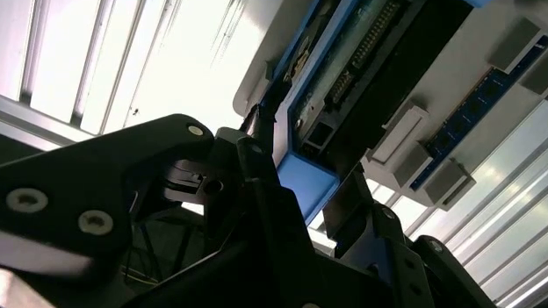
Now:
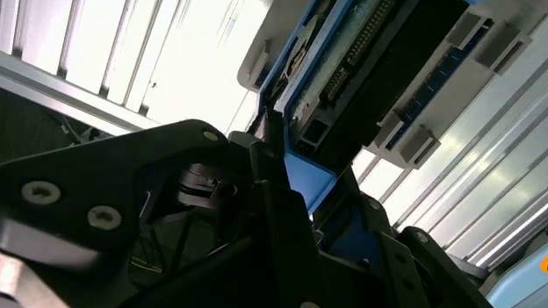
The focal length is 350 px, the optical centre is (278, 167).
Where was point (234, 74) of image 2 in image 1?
[231, 99]
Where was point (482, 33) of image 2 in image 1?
[536, 54]
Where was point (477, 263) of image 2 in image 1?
[508, 306]
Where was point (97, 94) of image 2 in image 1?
[68, 123]
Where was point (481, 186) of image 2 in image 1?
[518, 224]
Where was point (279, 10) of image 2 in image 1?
[285, 25]
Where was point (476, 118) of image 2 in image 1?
[516, 149]
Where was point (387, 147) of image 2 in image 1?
[412, 187]
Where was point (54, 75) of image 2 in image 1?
[17, 100]
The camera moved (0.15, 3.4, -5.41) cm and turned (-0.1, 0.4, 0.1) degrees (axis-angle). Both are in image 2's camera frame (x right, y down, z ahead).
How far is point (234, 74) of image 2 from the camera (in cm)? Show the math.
In image 1: (231, 99)
Lens distortion: small
Corrected for the turn = (231, 99) rotated by (0.1, -0.4, -0.1) degrees = (228, 98)
Shift in y = 98 - 74 = 24 px
Pixels from centre = 98 - 167 = -69 px
Depth = (focal length * move down - pixels from centre * move ahead) / shift = (350 * 3.4 - (-69) * (-5.41)) / 24 = (1190 - 373.29) / 24 = 816.71 / 24 = 34.0 cm
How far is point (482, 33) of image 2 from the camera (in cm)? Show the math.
In image 1: (536, 54)
Lens distortion: small
Corrected for the turn = (536, 54) rotated by (0.1, -0.4, -0.1) degrees = (532, 53)
Shift in x = 532 - 482 = 50 px
Pixels from centre = 532 - 278 = 254 px
Depth = (focal length * move right - pixels from centre * move ahead) / shift = (350 * 0.15 - 254 * (-5.41)) / 50 = (52.5 - (-1374.14)) / 50 = 1426.64 / 50 = 28.5 cm
